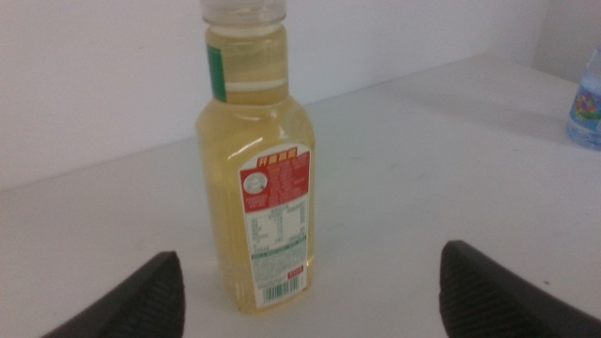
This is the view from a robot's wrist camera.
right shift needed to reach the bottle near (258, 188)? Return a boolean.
false
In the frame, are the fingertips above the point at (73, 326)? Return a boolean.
true
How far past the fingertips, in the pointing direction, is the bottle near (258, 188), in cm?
11.3 centimeters
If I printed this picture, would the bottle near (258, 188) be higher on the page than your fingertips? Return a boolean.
true
